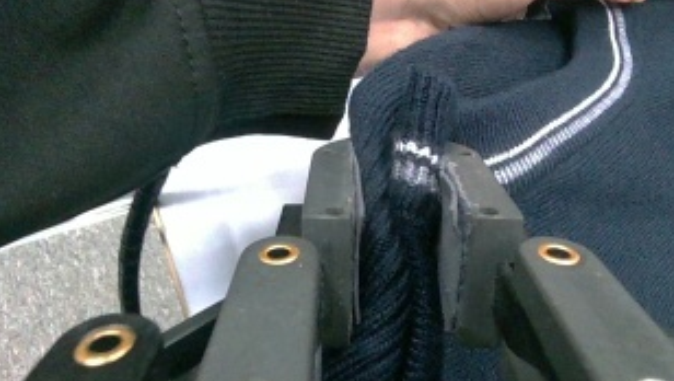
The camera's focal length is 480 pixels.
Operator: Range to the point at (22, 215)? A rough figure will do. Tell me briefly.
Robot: Depth: 4 inches.
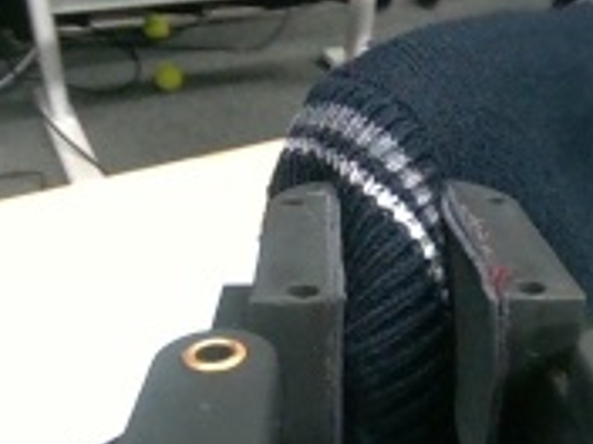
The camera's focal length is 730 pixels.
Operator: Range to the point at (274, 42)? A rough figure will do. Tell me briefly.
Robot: Depth: 82 inches.
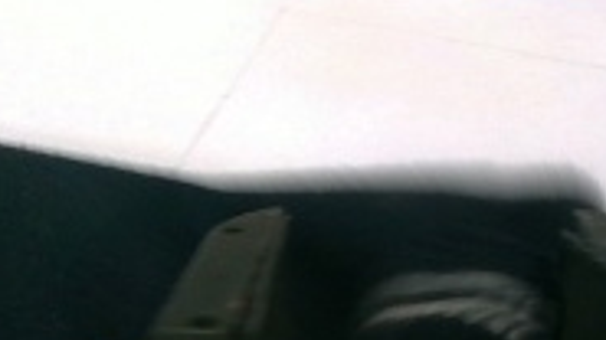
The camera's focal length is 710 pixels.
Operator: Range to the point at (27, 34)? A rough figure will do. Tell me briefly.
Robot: Depth: 11 inches.
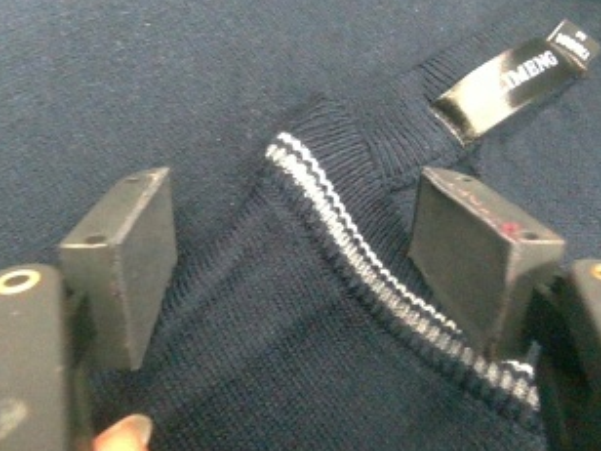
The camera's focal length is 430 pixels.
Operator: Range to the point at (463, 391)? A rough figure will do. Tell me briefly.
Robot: Depth: 4 inches.
